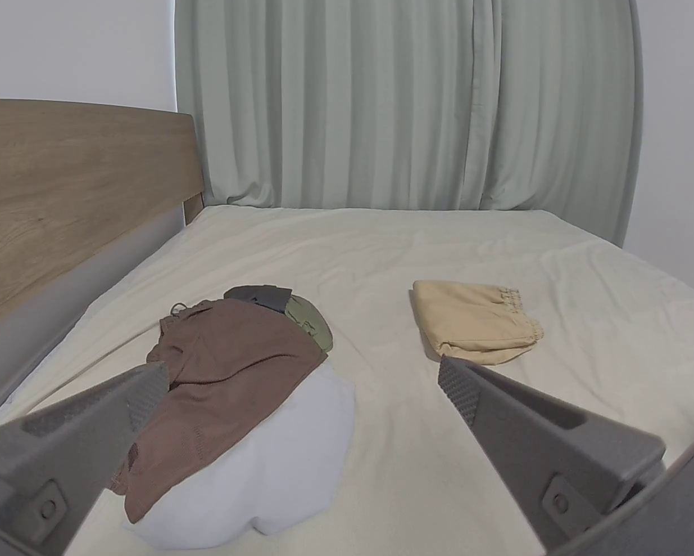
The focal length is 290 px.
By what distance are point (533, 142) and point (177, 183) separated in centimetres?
181.6

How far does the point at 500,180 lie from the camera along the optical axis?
4.897 ft

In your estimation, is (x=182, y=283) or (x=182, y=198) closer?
(x=182, y=283)

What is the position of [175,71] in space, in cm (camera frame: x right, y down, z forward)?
(-78.3, -94.3, 98.1)

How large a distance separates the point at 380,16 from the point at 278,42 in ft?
1.657

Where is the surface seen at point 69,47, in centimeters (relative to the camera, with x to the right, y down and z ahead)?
(-70.7, -56.8, 38.3)

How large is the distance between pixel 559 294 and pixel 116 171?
50.99 inches

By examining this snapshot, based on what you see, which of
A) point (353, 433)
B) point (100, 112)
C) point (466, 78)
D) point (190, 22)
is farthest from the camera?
point (466, 78)

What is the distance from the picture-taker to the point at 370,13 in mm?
1013

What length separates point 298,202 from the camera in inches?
57.55

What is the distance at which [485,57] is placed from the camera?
113.7 centimetres

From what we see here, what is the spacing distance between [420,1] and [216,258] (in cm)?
147.8

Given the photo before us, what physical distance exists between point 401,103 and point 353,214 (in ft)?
1.966

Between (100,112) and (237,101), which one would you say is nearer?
(100,112)

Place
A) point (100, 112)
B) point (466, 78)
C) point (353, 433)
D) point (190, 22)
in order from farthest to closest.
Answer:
point (466, 78), point (190, 22), point (100, 112), point (353, 433)

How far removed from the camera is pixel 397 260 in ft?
3.012

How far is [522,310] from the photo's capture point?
621mm

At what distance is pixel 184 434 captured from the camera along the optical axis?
0.300 meters

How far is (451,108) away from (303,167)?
2.706 ft

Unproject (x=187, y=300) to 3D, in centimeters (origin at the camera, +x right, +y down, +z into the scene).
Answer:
(-35.9, 6.3, 60.9)

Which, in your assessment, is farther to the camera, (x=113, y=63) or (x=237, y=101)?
(x=237, y=101)

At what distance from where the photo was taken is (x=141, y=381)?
0.076 metres

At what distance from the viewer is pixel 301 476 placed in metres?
0.311
